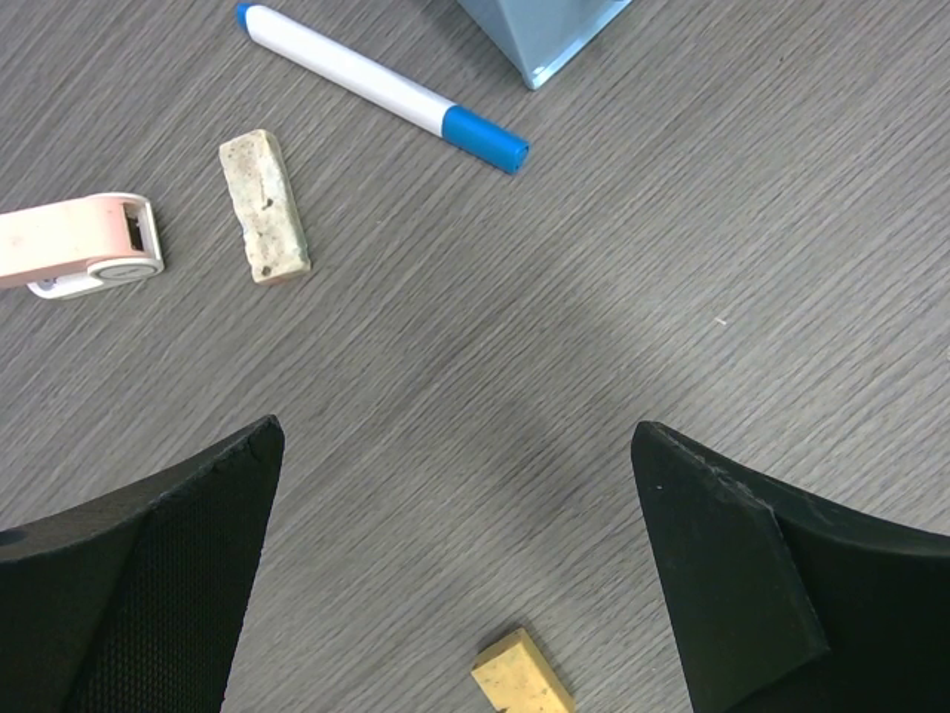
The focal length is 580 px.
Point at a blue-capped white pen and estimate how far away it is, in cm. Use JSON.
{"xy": [388, 89], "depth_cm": 20.6}
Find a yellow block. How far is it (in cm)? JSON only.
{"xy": [523, 676], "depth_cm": 19.7}
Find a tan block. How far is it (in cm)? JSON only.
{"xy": [264, 205], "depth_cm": 21.1}
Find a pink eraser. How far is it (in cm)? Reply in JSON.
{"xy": [74, 245], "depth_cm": 20.2}
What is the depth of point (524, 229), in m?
0.206
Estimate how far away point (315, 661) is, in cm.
22.4
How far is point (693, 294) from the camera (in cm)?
19.6
